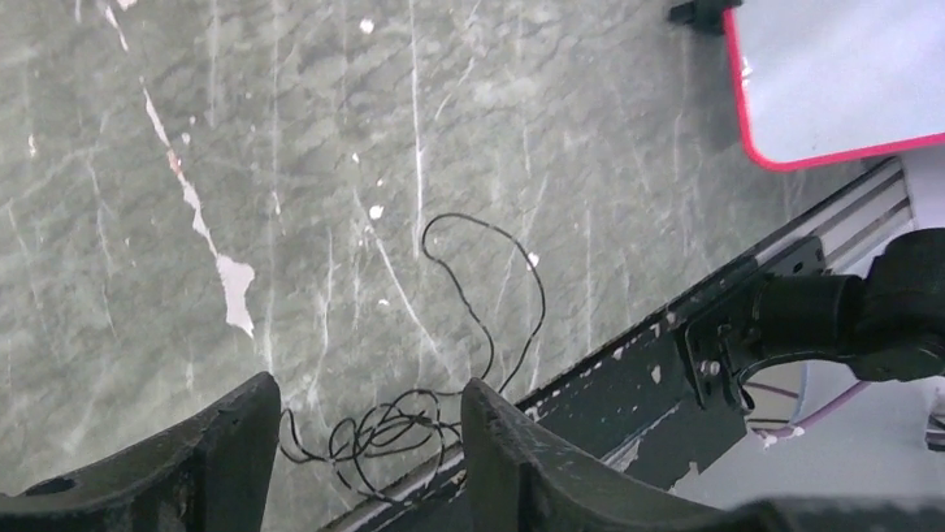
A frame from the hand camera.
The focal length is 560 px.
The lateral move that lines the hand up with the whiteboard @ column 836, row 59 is 291 mm right.
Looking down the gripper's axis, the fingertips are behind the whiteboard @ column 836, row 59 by 277 mm.
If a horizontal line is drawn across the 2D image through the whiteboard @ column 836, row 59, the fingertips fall below it.
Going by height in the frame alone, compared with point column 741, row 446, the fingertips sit higher.
